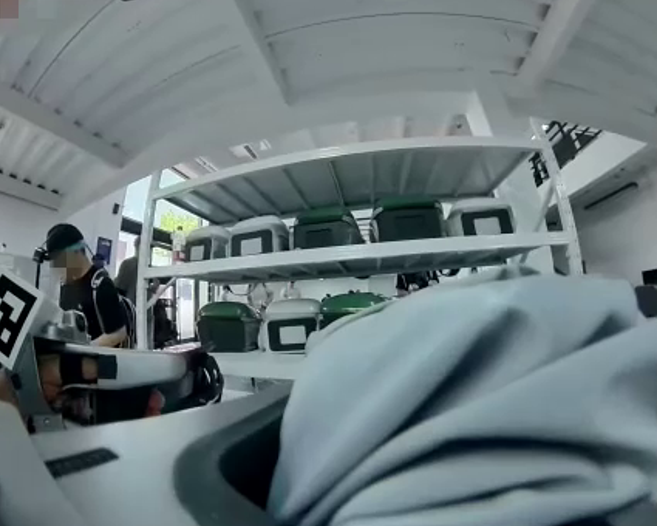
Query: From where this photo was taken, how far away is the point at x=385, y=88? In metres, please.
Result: 1.470 metres.
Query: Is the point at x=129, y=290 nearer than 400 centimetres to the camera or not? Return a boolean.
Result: True
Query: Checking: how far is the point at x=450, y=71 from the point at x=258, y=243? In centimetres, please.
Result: 188.6 centimetres.
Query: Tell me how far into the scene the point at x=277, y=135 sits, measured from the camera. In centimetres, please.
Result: 174.3 centimetres.
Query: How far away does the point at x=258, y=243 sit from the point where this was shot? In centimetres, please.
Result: 109.9 centimetres.
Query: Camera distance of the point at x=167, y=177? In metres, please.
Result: 4.355 metres.
